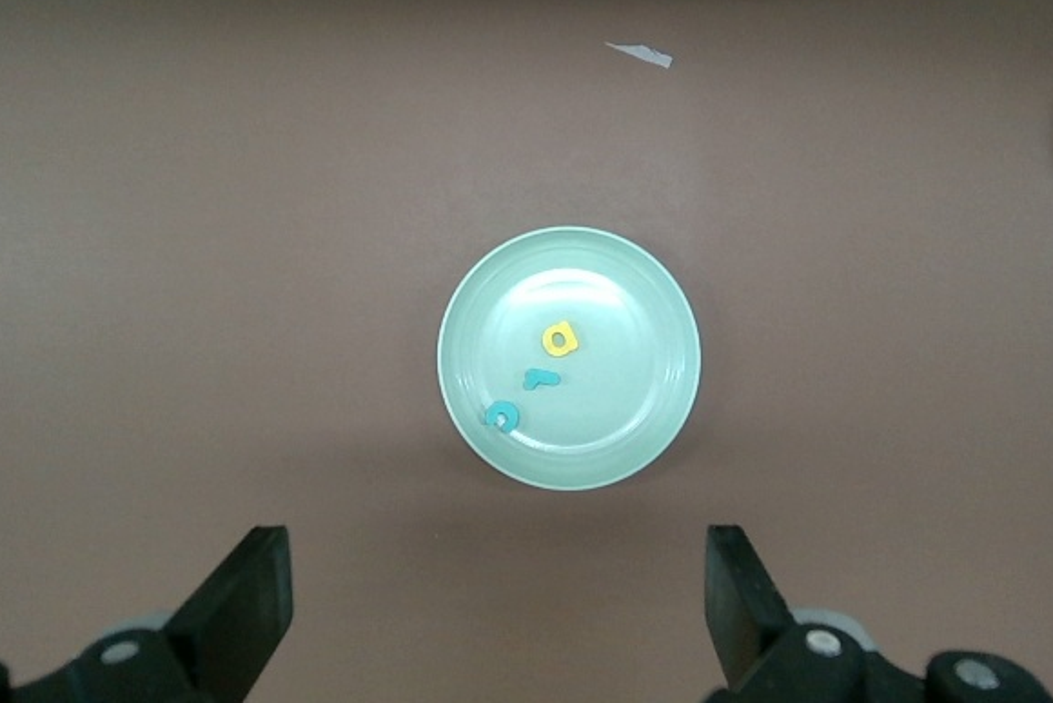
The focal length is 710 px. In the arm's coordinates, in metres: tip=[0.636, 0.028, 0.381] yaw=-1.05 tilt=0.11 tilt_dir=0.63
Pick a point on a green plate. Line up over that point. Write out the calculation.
Green plate: pixel (572, 435)
Spot straight below the gripper: (539, 368)
Error right in the picture ≈ 0.024 m
Error up in the picture ≈ -0.052 m
Picture right, in the arm's axes = (cos(yaw), sin(yaw)) = (cos(-1.05), sin(-1.05)) = (0.498, -0.867)
Picture up, in the arm's axes = (-sin(yaw), cos(yaw)) = (0.867, 0.498)
Move = error right × picture right + error up × picture up = 0.024 × (0.498, -0.867) + (-0.052) × (0.867, 0.498) = (-0.033, -0.047) m
New position = tip + move = (0.636, 0.028) + (-0.033, -0.047) = (0.603, -0.019) m
Length of the move = √((-0.033)² + (-0.047)²) = 0.057 m
Lined up already (within 0.02 m)? 0.057 ≥ 0.02, so no
